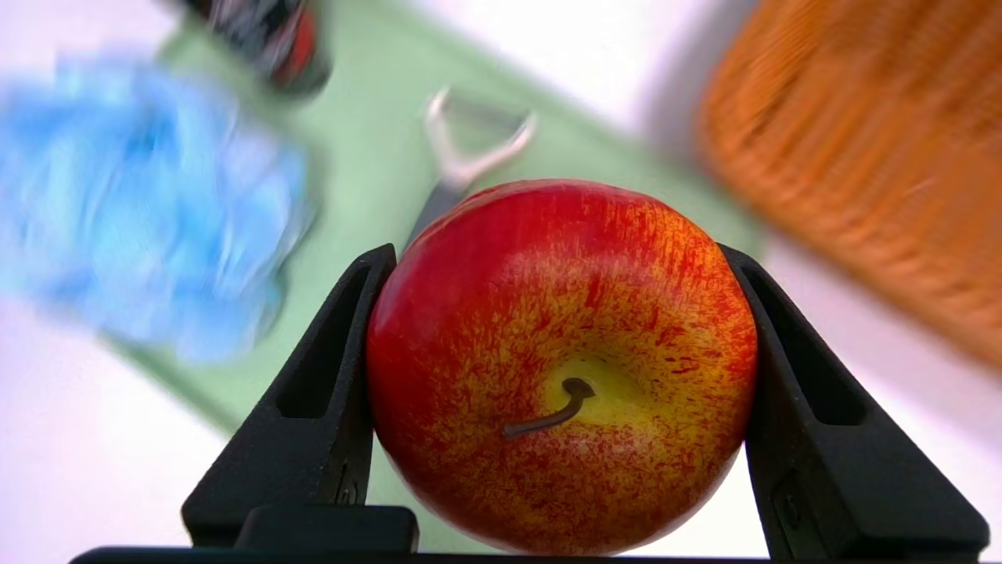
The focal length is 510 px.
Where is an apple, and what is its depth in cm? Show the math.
Position in the image: (561, 345)
Edges: (367, 366), (755, 366)
Apparent size = 755 - 367 = 388 px
Actual size ≈ 6.6 cm
Depth = focal length × actual size / apparent size = 510 × 6.6 / 388 = 8.7 cm
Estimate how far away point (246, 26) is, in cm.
25.4
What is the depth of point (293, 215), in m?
0.252
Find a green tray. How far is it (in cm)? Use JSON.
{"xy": [401, 57], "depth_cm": 32.9}
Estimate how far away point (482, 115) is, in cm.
31.8
